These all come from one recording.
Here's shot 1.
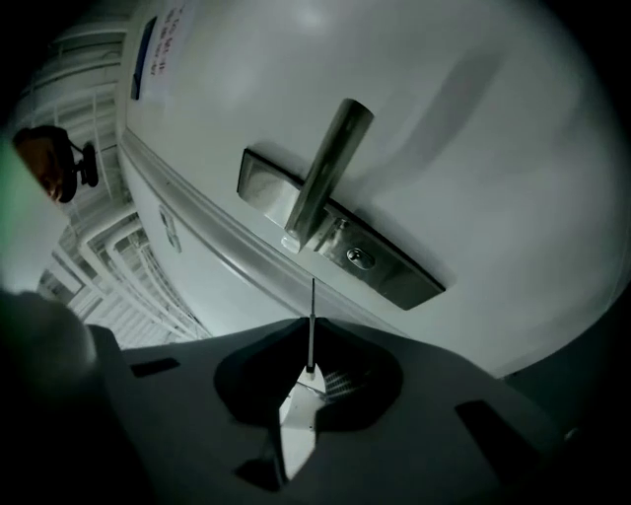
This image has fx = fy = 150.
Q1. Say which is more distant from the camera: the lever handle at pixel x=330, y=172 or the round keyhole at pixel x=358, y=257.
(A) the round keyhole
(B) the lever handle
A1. (A) the round keyhole

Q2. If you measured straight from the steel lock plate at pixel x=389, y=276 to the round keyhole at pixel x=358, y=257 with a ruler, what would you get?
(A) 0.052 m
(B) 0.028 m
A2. (A) 0.052 m

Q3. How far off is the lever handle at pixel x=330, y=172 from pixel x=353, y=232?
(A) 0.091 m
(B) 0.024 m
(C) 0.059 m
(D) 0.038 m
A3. (A) 0.091 m

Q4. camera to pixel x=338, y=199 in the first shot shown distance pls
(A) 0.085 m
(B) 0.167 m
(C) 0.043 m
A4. (B) 0.167 m

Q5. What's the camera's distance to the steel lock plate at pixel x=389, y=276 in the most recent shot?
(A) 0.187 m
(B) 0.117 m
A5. (A) 0.187 m

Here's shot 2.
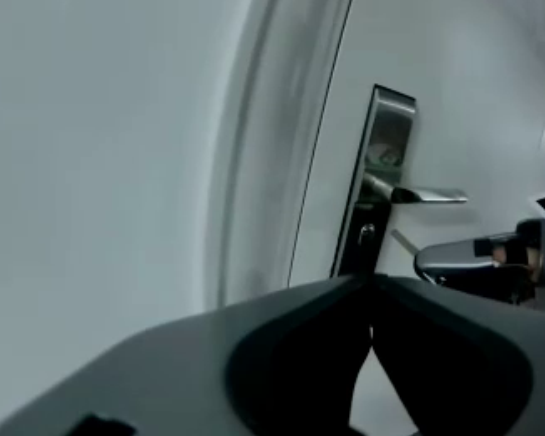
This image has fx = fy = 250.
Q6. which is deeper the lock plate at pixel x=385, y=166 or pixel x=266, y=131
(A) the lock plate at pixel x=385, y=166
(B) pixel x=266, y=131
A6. (A) the lock plate at pixel x=385, y=166

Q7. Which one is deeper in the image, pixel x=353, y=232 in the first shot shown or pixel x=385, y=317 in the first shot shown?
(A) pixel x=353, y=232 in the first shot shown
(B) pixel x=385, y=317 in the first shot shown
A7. (B) pixel x=385, y=317 in the first shot shown

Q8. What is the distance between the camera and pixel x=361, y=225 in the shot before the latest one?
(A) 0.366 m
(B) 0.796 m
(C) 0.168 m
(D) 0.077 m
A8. (C) 0.168 m

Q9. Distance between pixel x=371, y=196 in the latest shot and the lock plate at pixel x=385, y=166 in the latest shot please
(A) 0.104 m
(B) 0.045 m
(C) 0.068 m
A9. (B) 0.045 m

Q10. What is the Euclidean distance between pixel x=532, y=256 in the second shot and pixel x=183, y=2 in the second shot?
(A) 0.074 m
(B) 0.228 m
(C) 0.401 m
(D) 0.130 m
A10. (C) 0.401 m

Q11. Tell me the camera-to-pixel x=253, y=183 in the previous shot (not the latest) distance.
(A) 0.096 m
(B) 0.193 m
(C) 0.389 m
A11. (B) 0.193 m

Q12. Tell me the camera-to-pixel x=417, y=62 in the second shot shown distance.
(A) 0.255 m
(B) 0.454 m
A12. (A) 0.255 m

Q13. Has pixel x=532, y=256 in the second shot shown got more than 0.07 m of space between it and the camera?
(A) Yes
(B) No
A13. (A) Yes

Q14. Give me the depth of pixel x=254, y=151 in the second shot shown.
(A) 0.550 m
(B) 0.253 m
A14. (B) 0.253 m

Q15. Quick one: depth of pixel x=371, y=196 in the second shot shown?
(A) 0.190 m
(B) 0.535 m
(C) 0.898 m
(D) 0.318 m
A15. (D) 0.318 m

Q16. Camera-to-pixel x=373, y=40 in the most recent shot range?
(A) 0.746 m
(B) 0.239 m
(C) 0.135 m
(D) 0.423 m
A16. (B) 0.239 m

